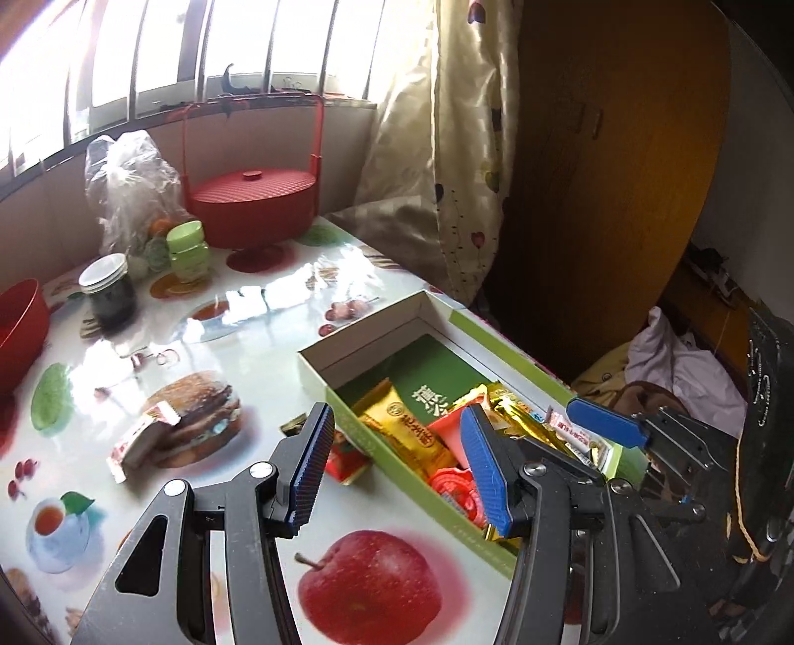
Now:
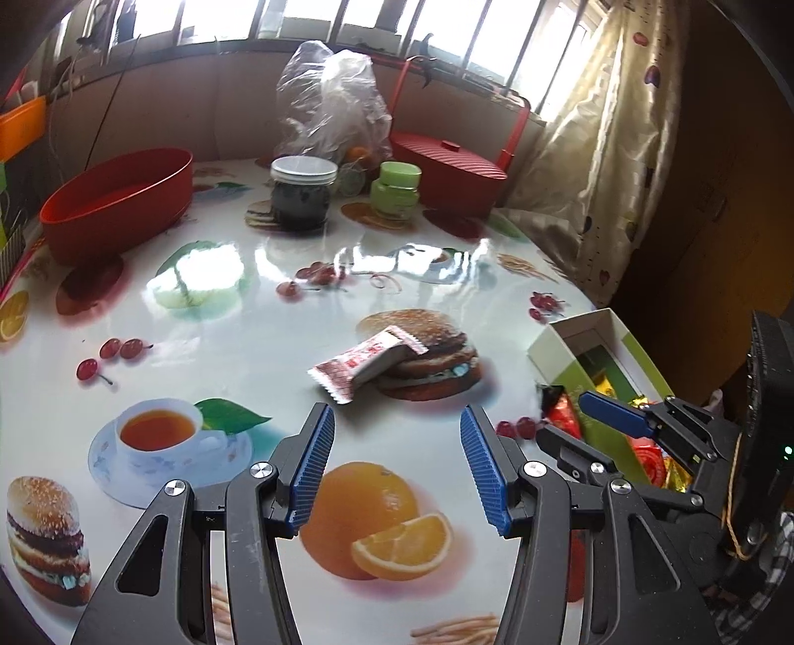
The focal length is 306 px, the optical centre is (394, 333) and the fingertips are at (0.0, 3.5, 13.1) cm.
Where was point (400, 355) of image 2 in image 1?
[160, 430]
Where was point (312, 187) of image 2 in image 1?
[110, 287]
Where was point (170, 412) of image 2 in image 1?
[50, 507]
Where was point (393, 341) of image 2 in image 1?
[150, 420]
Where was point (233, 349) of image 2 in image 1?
[74, 451]
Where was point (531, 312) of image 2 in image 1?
[322, 329]
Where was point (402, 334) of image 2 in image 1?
[162, 409]
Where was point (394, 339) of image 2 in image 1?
[151, 418]
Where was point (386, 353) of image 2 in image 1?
[143, 434]
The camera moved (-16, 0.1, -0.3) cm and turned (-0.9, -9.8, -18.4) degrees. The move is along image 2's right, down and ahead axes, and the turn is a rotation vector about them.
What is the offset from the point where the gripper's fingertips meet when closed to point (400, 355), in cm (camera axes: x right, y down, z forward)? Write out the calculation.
In image 1: (160, 430)
Lens distortion: too large to triangulate
Depth by eye ≈ 19.9 cm
Right of the camera = (x - centre x) * depth / focal length = (400 - 394) * 19.9 / 306 = 0.4 cm
Down from the camera = (y - centre y) * depth / focal length = (355 - 333) * 19.9 / 306 = 1.4 cm
From the fingertips = (right, down, depth) - fingertips = (0.4, 1.4, 19.9) - (0.0, 3.5, 13.1) = (0.4, -2.1, 6.8) cm
Between the fingers? no
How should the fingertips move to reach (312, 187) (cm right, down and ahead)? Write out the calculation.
In image 1: (110, 287)
Lens distortion: too large to triangulate
Depth by eye ≈ 27.6 cm
Right of the camera ≈ -8.2 cm
Down from the camera ≈ -14.7 cm
From the fingertips = (right, down, depth) - fingertips = (-8.2, -14.7, 27.6) - (0.0, 3.5, 13.1) = (-8.2, -18.2, 14.5) cm
Between the fingers? no
